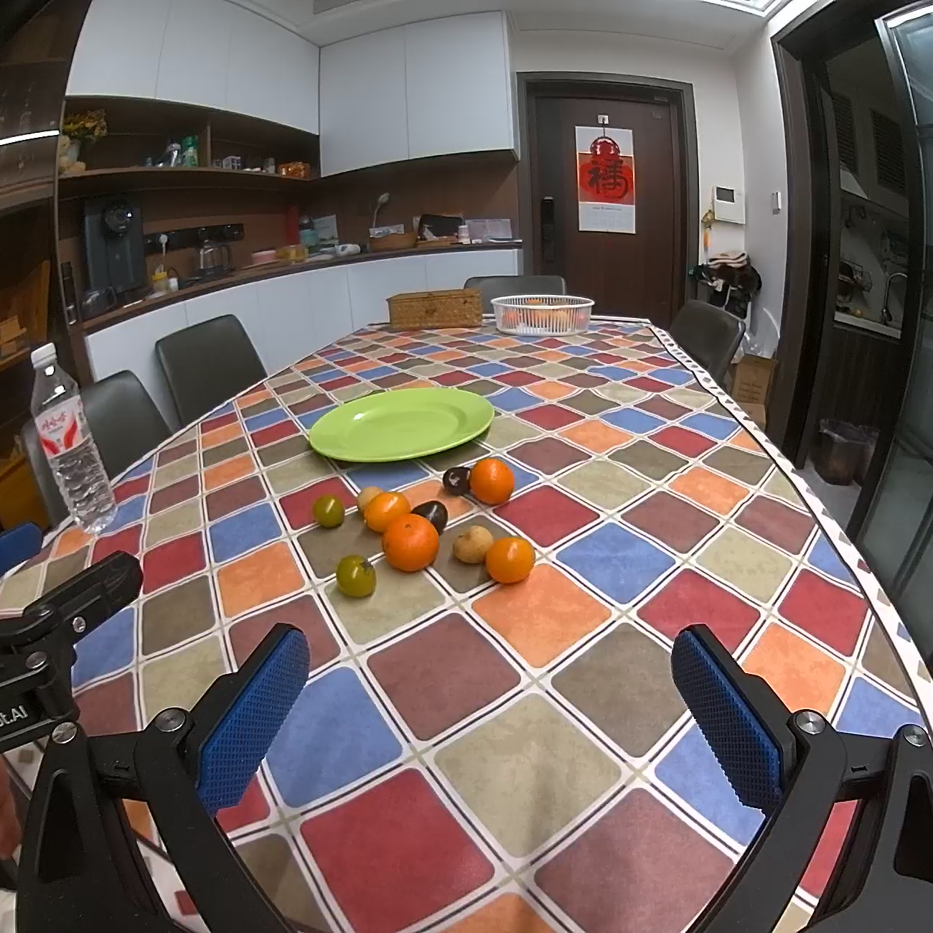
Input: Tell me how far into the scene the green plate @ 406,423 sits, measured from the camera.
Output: Somewhere near 0.538 meters.
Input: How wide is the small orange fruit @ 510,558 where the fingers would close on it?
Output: 0.032 meters
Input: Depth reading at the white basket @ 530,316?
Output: Close to 1.000 meters.
